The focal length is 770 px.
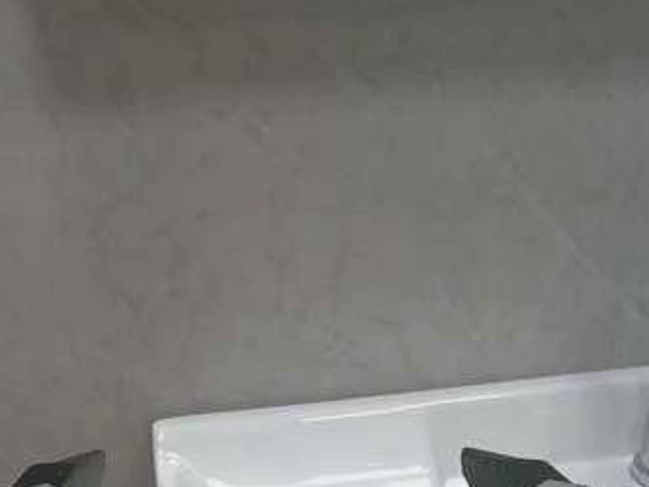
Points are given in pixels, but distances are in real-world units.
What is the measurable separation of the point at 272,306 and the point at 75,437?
18.5 cm

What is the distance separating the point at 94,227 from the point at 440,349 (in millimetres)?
285

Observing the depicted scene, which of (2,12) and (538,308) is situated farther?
(538,308)

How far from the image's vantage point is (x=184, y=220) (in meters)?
0.556

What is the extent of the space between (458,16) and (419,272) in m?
0.188

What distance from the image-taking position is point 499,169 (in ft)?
1.973

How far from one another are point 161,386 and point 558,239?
0.330 m

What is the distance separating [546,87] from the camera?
1.956 ft

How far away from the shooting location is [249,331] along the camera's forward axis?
58.4 centimetres

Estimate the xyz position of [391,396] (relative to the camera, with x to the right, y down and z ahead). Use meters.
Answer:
(0.053, 0.122, 0.616)

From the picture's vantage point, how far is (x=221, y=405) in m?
0.593

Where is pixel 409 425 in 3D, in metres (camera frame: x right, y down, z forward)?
(0.065, 0.141, 0.598)

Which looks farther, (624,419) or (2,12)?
(624,419)

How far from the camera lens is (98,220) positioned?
544 millimetres

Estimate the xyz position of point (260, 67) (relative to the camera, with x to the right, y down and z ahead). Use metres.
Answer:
(-0.045, -0.122, 0.543)

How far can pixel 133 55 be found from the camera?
0.525 metres

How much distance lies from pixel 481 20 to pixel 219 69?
19.1cm

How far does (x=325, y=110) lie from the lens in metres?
0.560

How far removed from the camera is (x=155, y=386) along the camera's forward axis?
1.902ft

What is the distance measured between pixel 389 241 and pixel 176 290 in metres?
0.165
